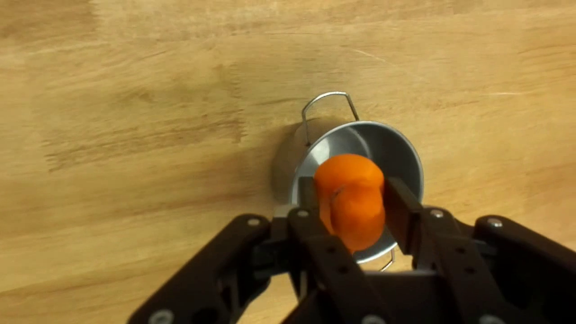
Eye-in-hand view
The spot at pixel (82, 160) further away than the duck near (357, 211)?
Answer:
yes
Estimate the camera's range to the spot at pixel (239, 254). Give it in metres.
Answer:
0.102 m
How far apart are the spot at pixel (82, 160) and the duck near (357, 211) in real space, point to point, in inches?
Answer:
7.8 in
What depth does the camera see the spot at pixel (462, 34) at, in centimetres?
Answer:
28.5 cm
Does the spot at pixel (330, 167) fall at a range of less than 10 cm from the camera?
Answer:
no
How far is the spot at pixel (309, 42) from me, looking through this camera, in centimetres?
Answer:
25.3 cm
